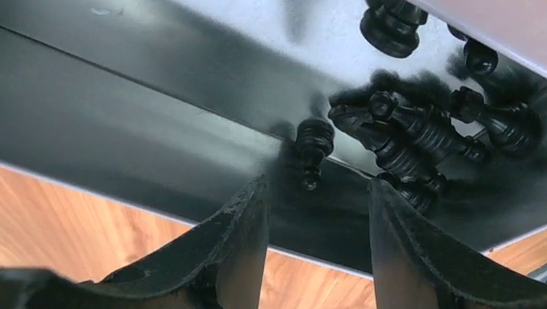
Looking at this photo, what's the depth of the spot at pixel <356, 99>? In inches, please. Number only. 6.5
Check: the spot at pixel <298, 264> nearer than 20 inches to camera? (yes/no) yes
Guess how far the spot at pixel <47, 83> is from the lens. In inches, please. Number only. 6.3
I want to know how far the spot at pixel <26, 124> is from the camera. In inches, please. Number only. 5.9
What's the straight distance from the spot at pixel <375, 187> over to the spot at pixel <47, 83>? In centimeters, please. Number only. 11.4
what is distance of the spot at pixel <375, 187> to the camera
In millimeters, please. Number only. 130
